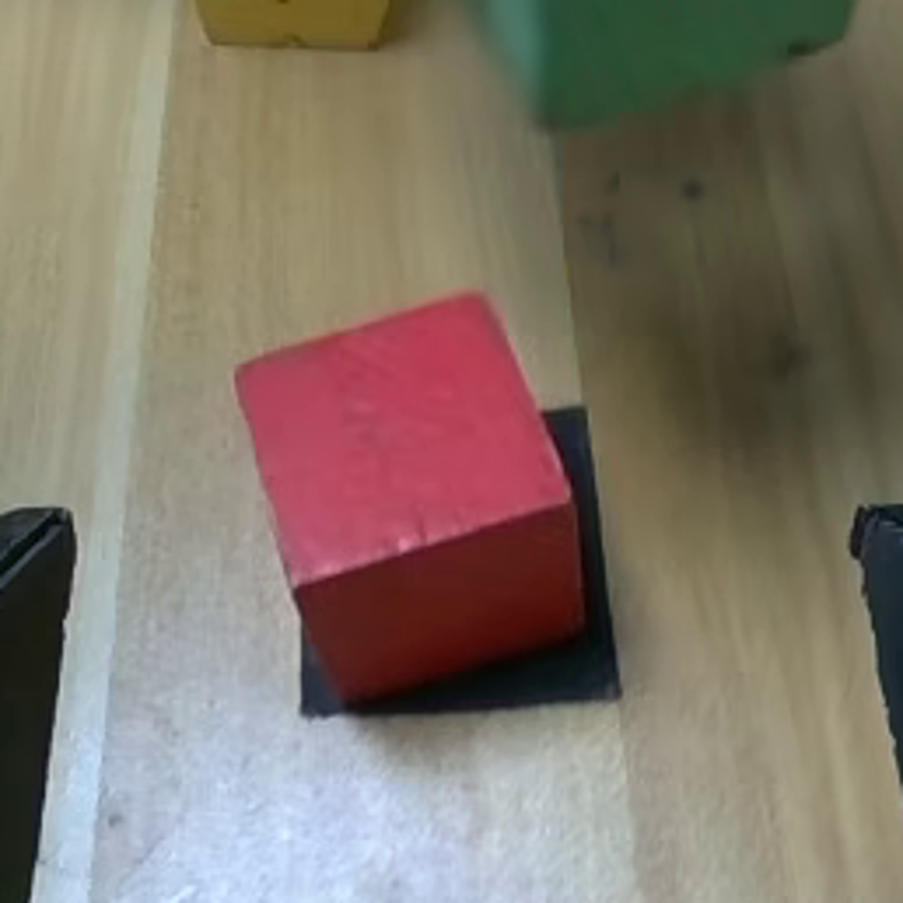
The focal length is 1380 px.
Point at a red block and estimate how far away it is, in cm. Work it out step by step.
Position in the image: (407, 484)
Opposite edges: (365, 325), (472, 669)
Apparent span = √((472 − 365)² + (669 − 325)²) = 360 px
True span ≈ 5.4 cm
Distance from the camera = focal length × true span / apparent span = 1380 × 5.4 / 360 = 20.7 cm
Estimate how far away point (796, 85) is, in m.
0.27
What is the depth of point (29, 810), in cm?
11.2
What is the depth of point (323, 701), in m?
0.21
